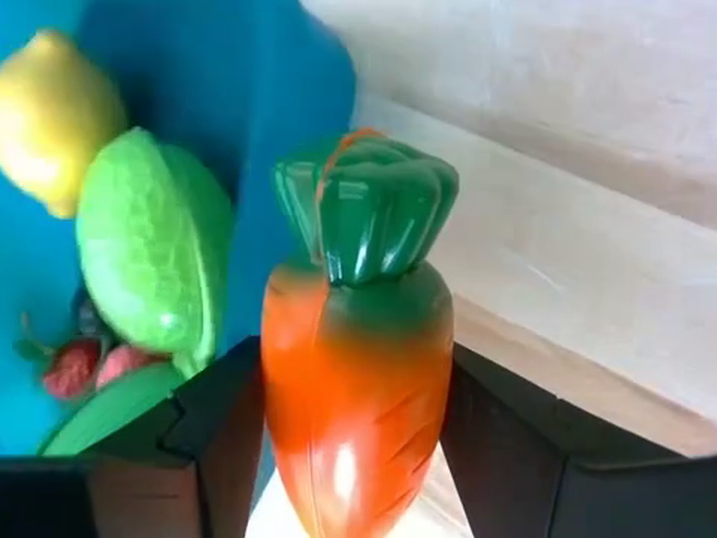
Suppose the lime-green fruit @ (x=154, y=215) was accidentally set down in the orange toy carrot's spot. To return it, should it go left or right in this view? Answer: Left.
Under the convention that brightness falls off with distance from the lens in a depth image, which object shows up more brightly, the lime-green fruit @ (x=154, y=215) or the orange toy carrot? Answer: The orange toy carrot.
In standard image pixel coordinates, would the check x(the yellow lemon) < x(the orange toy carrot) pass? Answer: Yes.
Would the test x < width / 2 evaluate to true for the yellow lemon? Answer: Yes.
Towing the orange toy carrot and the yellow lemon away from the lens together, is the orange toy carrot the trailing one? Answer: Yes.
